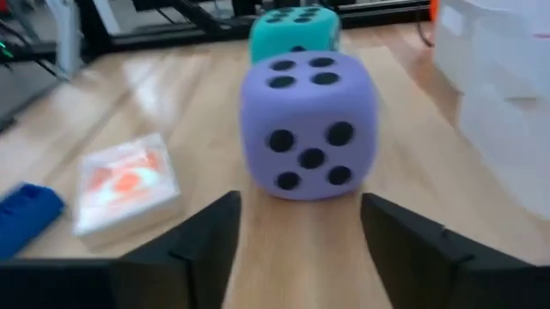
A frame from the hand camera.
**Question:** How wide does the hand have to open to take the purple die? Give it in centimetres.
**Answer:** 7.9 centimeters.

